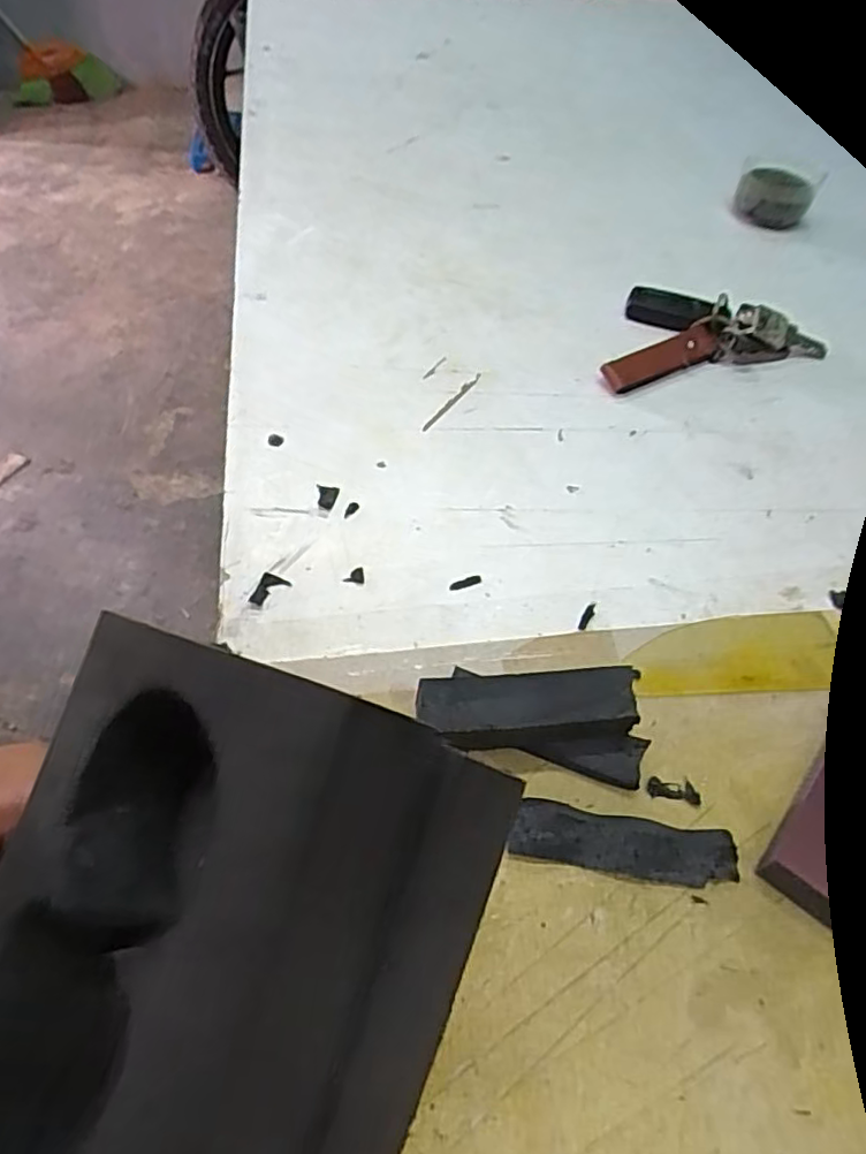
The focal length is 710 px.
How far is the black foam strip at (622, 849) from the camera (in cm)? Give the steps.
Edge pixels: (511, 831), (738, 870)
Physical span ≈ 8.5 cm
Span in pixels = √((738 - 511)² + (870 - 831)²) = 230 px
Depth = focal length · physical span / span in pixels = 710 · 8.5 / 230 = 26.2 cm
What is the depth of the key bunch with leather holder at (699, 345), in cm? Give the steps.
Edge pixels: (602, 380), (822, 342)
Physical span ≈ 14.3 cm
Span in pixels = √((822 - 602)² + (380 - 342)²) = 223 px
Depth = focal length · physical span / span in pixels = 710 · 14.3 / 223 = 45.5 cm
